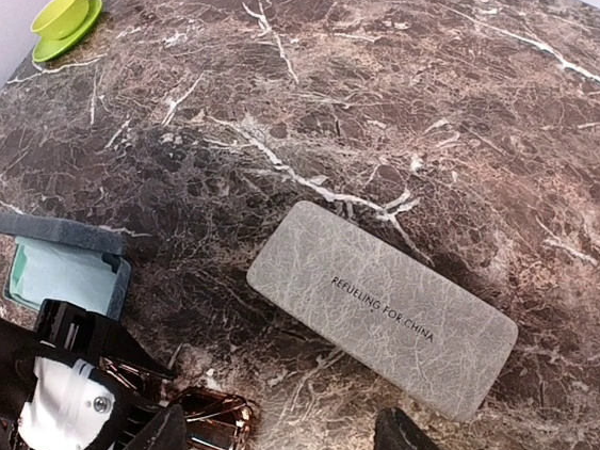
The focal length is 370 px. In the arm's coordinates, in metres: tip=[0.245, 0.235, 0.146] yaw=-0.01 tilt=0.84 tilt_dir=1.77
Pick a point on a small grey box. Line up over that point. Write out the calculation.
Small grey box: at (420, 331)
Spot straight below the gripper: (329, 397)
Offset right in the image ≈ 0.055 m
Offset up in the image ≈ 0.036 m
Image right, in the arm's axes = (cos(yaw), sin(yaw)) = (cos(-0.01), sin(-0.01)) = (1.000, -0.010)
Image up, in the arm's axes = (-sin(yaw), cos(yaw)) = (0.010, 1.000)
Move = offset right * image right + offset up * image up = 0.055 * (1.000, -0.010) + 0.036 * (0.010, 1.000) = (0.055, 0.035) m
New position = tip + move = (0.245, 0.235) + (0.055, 0.035) = (0.300, 0.270) m
Length of the move = sqrt(0.055^2 + 0.035^2) = 0.065 m
Already lined up (within 0.02 m)? 0.065 >= 0.02, so no
